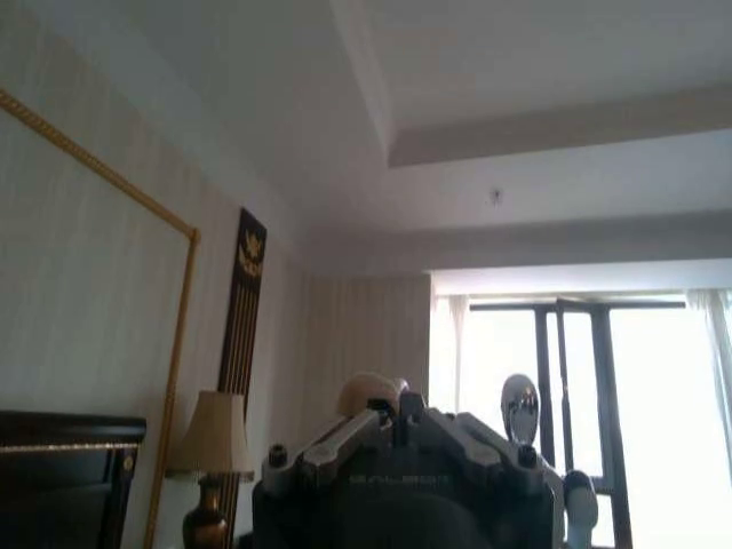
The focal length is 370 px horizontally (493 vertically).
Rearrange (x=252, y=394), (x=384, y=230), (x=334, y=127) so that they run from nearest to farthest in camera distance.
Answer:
(x=334, y=127) < (x=252, y=394) < (x=384, y=230)

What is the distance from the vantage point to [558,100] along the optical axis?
209.1 cm

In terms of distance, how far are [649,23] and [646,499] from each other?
128.59 inches

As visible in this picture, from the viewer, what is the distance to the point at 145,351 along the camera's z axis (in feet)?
5.901

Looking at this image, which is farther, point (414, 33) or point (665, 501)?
point (665, 501)

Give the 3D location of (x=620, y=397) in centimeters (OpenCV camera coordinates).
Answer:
(253.9, 86.4, 371.2)

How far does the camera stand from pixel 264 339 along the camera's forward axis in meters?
2.798

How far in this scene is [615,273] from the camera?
3.033 metres

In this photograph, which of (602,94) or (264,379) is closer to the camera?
(602,94)

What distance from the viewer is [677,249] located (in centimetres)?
273.9

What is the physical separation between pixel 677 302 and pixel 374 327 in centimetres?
308.0

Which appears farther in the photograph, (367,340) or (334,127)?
(367,340)

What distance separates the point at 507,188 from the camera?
8.561 ft

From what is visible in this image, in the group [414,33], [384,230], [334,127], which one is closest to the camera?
[414,33]

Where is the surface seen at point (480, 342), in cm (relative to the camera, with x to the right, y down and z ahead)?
(127.3, 50.6, 420.3)

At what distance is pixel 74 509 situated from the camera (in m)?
1.418

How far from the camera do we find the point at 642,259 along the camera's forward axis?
9.173 ft

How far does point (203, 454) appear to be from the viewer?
180.3 cm

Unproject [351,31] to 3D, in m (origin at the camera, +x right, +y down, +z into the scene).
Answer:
(-0.078, -0.886, 1.740)

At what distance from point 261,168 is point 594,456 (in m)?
3.693

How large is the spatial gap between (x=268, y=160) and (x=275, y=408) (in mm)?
1423

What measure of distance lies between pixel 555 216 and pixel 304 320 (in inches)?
87.26

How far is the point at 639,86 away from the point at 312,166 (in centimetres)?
194.3
